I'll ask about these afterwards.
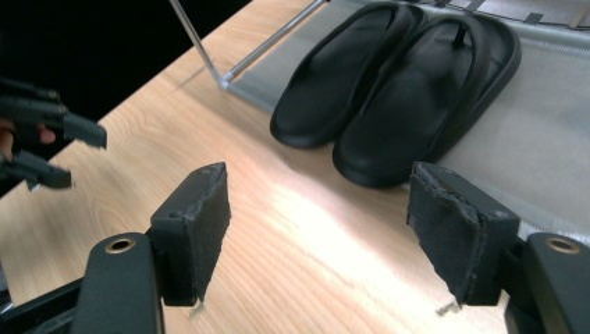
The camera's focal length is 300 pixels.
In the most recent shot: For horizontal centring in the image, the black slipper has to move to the left.
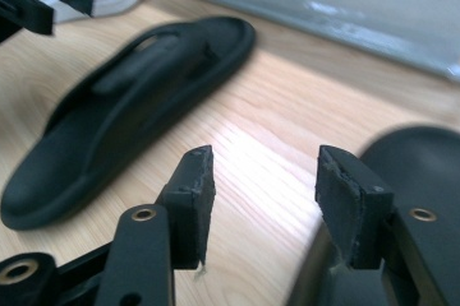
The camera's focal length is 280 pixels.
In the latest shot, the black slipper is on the left.
